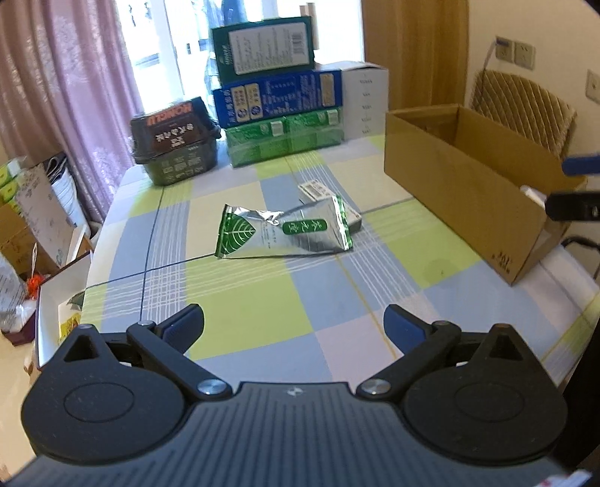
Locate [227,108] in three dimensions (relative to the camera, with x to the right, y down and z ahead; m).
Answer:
(-0.140, -0.269, 0.520)

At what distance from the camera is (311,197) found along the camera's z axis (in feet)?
1.471

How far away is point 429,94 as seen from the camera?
2.770ft

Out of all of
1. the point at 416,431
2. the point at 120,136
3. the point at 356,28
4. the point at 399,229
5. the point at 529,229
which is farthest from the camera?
the point at 120,136

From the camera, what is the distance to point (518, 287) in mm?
297

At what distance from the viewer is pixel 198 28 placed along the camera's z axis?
1419mm

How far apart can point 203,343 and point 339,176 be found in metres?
0.394

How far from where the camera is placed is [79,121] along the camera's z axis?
110.0 cm

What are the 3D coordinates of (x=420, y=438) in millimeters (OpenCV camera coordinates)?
(25, 40, 42)

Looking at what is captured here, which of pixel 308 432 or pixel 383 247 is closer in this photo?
pixel 308 432

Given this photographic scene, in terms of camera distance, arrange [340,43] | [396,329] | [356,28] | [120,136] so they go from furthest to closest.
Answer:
[120,136] > [340,43] > [356,28] > [396,329]

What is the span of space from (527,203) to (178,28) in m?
1.898

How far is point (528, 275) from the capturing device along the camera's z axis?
30.7cm

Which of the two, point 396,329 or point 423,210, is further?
point 423,210

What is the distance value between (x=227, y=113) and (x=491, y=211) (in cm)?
51.0

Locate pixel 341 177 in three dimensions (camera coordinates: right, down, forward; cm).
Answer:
(9.1, -12.2, 54.0)

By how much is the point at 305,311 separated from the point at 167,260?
23.9 cm

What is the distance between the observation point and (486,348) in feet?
0.222

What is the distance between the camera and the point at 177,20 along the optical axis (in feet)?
4.025

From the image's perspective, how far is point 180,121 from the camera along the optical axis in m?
0.508

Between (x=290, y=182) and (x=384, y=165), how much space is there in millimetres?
191

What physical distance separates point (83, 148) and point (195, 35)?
1.038 metres

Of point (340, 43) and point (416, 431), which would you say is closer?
point (416, 431)
